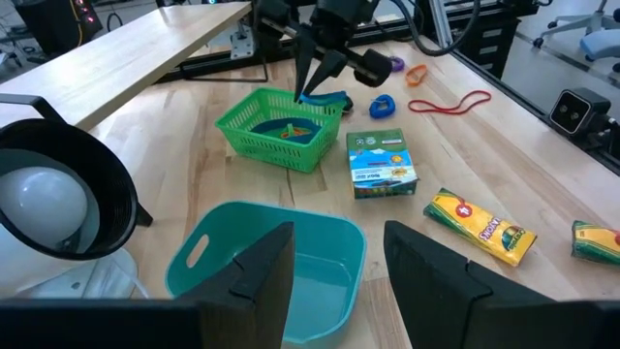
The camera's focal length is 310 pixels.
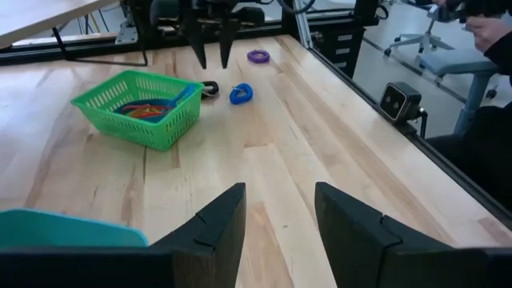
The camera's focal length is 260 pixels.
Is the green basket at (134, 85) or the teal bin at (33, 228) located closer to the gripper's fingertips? The teal bin.
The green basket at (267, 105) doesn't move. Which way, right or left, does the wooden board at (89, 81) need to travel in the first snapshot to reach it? Right.
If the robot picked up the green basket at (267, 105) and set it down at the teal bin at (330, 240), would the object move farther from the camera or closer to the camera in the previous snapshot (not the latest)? Closer.
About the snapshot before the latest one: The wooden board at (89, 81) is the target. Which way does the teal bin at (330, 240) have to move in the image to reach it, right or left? Left.
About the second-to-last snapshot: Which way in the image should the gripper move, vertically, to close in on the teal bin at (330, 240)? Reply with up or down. Down.
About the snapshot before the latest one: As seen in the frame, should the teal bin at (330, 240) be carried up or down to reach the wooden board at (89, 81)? Up.
